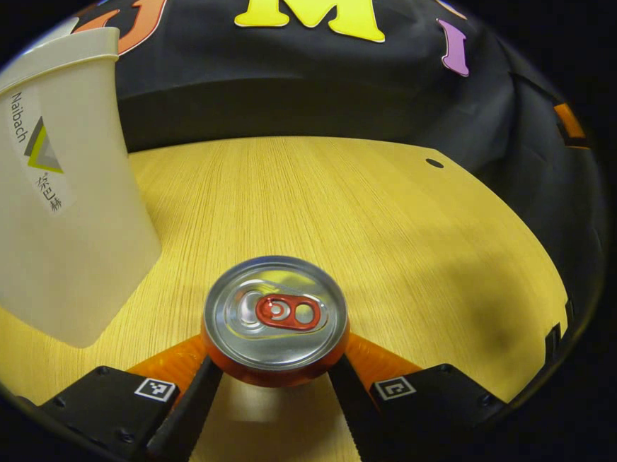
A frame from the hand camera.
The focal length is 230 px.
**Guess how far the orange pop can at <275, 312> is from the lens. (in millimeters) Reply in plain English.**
About 88 millimeters.

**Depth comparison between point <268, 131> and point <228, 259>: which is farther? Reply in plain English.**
Point <268, 131> lies farther out.

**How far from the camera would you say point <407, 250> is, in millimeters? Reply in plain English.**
239 millimeters from the camera.

